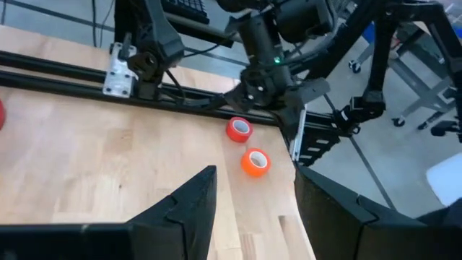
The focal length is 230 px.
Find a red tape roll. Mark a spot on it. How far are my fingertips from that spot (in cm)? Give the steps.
Where the fingertips would meet: pixel (254, 173), depth ≈ 11.0 cm
Red tape roll: pixel (240, 129), depth ≈ 57.1 cm
Ahead = object depth - fingertip depth = 57.1 - 11.0 = 46.1 cm
Right of the fingertips ≈ 0.7 cm
Down from the fingertips ≈ -2.6 cm
Total distance = √(ahead² + right² + down²) = √(46.1² + 0.7² + (-2.6)²) = 46.2 cm
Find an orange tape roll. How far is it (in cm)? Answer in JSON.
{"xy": [254, 162], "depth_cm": 52.0}
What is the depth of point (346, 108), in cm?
73.5
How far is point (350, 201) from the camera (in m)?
0.069
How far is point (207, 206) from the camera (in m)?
0.083
